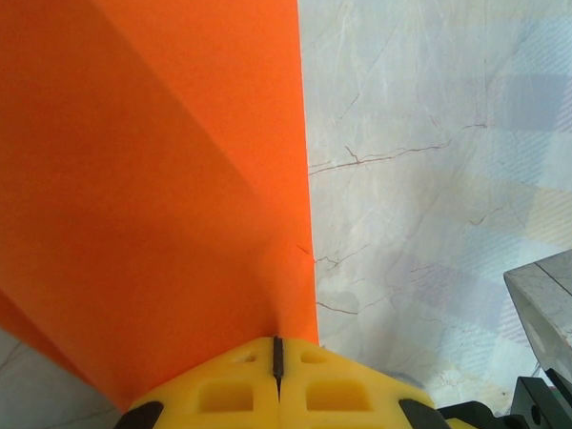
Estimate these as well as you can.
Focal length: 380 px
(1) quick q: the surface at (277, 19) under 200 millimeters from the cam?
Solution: yes
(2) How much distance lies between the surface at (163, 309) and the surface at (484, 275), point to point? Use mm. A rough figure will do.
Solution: 216 millimeters
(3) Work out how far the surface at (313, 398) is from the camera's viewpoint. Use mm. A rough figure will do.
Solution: 71 millimeters
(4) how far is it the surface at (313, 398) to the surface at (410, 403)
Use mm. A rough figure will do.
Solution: 18 millimeters
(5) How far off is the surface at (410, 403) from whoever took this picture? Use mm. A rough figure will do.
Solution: 62 millimeters
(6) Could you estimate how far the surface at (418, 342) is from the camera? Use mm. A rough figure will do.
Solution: 173 millimeters
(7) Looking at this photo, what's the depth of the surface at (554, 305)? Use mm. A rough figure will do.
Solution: 99 millimeters
